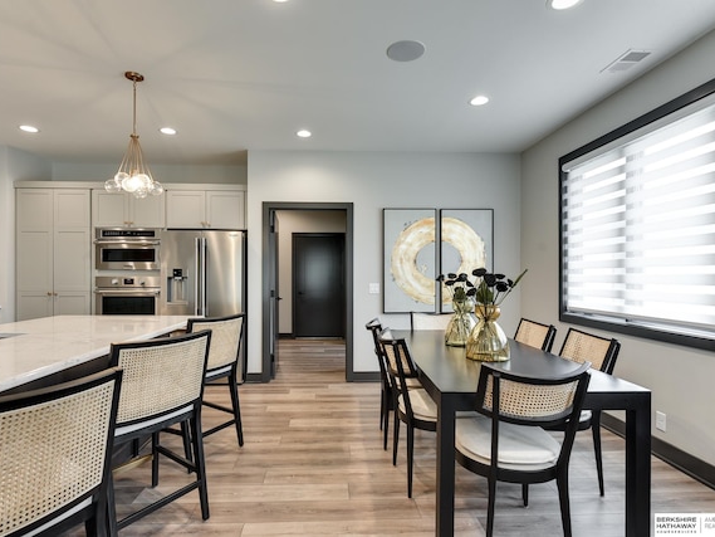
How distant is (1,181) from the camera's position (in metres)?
4.01

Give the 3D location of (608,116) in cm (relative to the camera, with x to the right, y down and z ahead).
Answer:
(200, -121, 309)

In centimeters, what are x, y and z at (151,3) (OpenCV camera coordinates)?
(-105, -135, 188)

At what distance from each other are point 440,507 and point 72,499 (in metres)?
1.30

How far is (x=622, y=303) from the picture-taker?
301cm

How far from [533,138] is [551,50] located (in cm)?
172

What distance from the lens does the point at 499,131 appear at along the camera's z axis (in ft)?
12.4

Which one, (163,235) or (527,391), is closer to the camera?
(527,391)

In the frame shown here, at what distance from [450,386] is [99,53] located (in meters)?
2.81

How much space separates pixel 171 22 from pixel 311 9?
0.78 meters

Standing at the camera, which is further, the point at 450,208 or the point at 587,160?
the point at 450,208

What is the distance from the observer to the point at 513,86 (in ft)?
9.38

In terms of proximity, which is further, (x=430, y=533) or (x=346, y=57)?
(x=346, y=57)

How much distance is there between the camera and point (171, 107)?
308cm

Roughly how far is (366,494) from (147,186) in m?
2.61

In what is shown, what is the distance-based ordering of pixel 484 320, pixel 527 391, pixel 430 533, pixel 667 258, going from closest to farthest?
pixel 527 391 < pixel 430 533 < pixel 484 320 < pixel 667 258

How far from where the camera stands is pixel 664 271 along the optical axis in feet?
8.52

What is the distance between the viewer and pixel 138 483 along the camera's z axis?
7.02ft

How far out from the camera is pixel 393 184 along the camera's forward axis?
4372 mm

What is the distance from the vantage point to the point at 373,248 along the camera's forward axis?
436 centimetres

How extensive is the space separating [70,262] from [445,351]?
4279 mm

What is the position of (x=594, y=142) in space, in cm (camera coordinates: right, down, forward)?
(198, -105, 322)

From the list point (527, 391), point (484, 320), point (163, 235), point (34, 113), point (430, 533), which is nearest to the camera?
point (527, 391)
